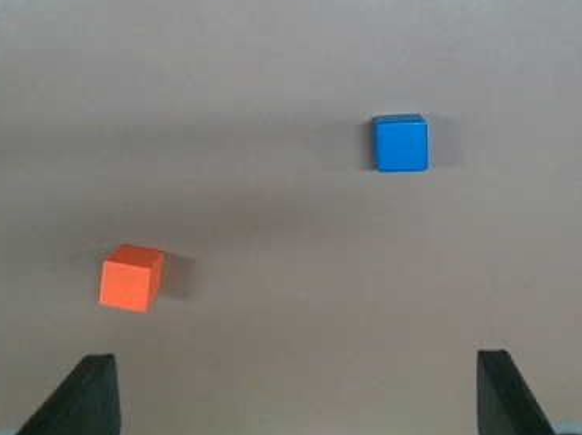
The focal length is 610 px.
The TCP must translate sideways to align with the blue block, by 7.7 cm to the right.
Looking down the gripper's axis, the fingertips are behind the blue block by 43.1 cm.
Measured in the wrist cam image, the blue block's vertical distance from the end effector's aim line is 1.3 cm up.
